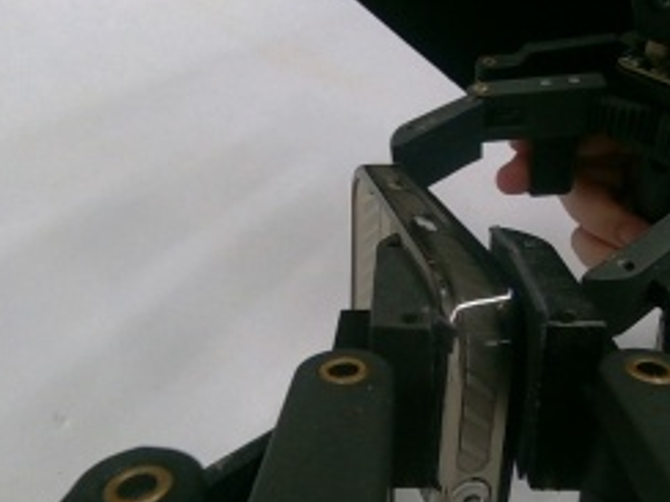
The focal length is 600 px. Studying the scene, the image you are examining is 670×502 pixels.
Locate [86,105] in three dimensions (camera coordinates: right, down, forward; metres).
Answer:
(-0.123, -0.073, 0.313)

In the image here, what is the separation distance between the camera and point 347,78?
43.2 cm

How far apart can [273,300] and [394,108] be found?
208 millimetres

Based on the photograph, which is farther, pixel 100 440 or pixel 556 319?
pixel 100 440

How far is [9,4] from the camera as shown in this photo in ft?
1.082

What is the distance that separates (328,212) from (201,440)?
5.96 inches

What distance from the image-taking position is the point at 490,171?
1.454 feet

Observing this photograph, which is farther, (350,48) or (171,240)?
(350,48)

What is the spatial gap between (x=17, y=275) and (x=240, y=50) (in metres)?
0.215

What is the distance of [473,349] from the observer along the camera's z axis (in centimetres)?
7.8

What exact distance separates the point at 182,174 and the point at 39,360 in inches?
4.71

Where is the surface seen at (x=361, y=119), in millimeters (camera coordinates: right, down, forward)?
(19, -90, 409)

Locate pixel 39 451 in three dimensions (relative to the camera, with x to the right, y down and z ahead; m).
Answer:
(-0.100, 0.069, 0.211)

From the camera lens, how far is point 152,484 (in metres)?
0.062

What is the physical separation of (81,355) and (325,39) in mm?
304

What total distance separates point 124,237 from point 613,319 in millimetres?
212

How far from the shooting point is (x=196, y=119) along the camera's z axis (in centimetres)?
34.1

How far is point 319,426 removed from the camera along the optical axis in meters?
0.063

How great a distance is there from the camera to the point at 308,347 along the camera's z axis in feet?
0.930

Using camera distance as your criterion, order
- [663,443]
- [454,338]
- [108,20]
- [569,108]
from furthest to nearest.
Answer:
[108,20]
[569,108]
[454,338]
[663,443]

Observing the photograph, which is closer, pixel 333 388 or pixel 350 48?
pixel 333 388

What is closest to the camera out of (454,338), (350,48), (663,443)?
(663,443)

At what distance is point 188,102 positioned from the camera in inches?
13.63
